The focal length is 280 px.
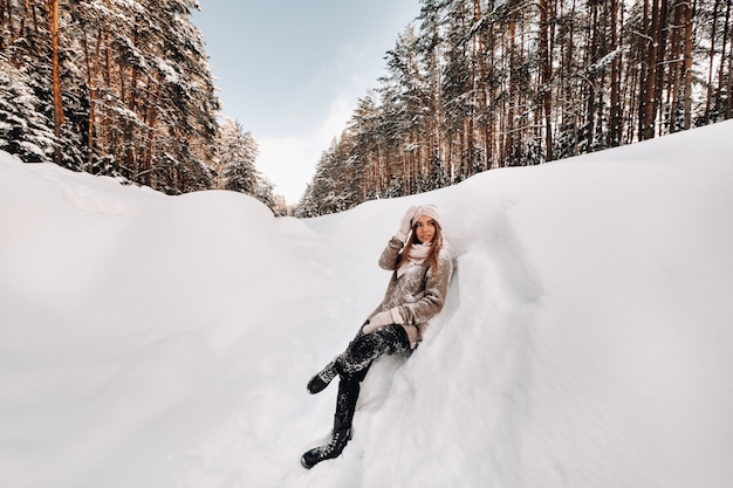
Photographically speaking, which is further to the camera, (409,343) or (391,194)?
(391,194)

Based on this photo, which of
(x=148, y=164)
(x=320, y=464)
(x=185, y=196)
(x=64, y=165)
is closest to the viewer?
(x=320, y=464)

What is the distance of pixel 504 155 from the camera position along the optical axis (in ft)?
48.0

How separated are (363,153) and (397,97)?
350 inches

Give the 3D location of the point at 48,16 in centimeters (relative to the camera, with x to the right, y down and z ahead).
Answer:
(-876, -626, 780)

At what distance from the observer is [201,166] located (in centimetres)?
1473

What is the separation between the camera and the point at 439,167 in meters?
19.9

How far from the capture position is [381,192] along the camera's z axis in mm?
28625

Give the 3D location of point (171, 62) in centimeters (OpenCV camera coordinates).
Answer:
(-846, -788, 1229)

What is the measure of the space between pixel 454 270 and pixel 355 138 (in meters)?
29.9

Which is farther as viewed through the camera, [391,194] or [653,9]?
[391,194]

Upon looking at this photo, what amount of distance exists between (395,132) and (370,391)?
22.5 meters

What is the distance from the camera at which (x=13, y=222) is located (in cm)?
362

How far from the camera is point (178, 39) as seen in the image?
1285 centimetres

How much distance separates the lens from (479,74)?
1470 centimetres

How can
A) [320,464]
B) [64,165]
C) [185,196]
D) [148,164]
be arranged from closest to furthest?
[320,464]
[185,196]
[64,165]
[148,164]

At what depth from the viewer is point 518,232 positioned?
6.75ft

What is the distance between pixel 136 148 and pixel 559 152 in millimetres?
21171

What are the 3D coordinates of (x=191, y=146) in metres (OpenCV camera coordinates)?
(-11.82, -6.56, 19.12)

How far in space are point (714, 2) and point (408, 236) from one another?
20184 mm

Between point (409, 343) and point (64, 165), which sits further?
point (64, 165)

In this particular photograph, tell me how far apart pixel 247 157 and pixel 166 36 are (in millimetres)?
12046

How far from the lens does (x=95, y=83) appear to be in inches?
384
